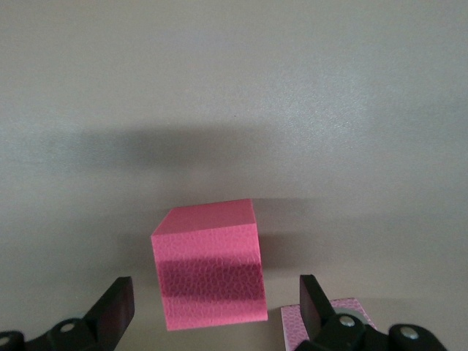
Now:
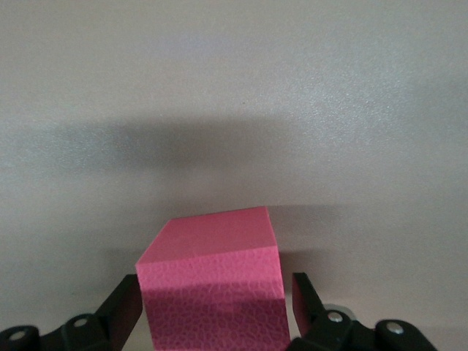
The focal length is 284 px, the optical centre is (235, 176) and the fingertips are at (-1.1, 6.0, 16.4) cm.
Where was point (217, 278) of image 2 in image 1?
[212, 247]
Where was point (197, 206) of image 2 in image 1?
[195, 198]
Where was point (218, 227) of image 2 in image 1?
[212, 212]
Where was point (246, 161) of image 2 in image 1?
[236, 162]
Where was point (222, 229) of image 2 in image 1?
[215, 214]
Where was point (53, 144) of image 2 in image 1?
[78, 144]
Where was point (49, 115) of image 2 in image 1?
[76, 120]
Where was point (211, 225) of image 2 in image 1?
[207, 212]
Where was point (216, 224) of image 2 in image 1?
[211, 210]
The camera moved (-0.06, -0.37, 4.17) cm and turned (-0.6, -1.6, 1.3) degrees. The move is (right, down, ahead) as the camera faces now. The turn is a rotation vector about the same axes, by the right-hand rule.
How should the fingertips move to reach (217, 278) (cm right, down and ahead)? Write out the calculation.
Same point in image 1: (212, 247)
Lens distortion: small
Without the rotation = (212, 247) rotated by (0.6, 1.6, -1.3) degrees = (222, 244)
Shift in y = 244 − 278 = -34 px
Pixels from centre = 244 − 176 = 68 px
Depth = (focal length × move down − pixels from centre × move ahead) / shift = (284 × (-0.37) − 68 × 4.17) / (-34) = (-105.08 − 283.56) / (-34) = -388.64 / (-34) = 11.4 cm
Right of the camera = (x − centre x) × depth / focal length = (217 − 235) × 11.4 / 284 = -0.7 cm
Down from the camera = (y − centre y) × depth / focal length = (278 − 176) × 11.4 / 284 = 4.1 cm
From the fingertips = (right, down, depth) − fingertips = (-0.7, 4.1, 11.4) − (-1.1, 6.0, 16.4) = (0.4, -1.9, -5.0) cm
Between the fingers? no
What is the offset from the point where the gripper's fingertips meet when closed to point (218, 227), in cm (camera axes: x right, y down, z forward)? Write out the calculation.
Same point in image 1: (212, 212)
Lens distortion: small, but there's too little parallax to triangulate reliably
Depth ≈ 14.8 cm
Right of the camera = (x − centre x) × depth / focal length = (218 − 235) × 14.8 / 284 = -0.9 cm
Down from the camera = (y − centre y) × depth / focal length = (227 − 176) × 14.8 / 284 = 2.7 cm
From the fingertips = (right, down, depth) − fingertips = (-0.9, 2.7, 14.8) − (-1.1, 6.0, 16.4) = (0.2, -3.3, -1.6) cm
Between the fingers? no
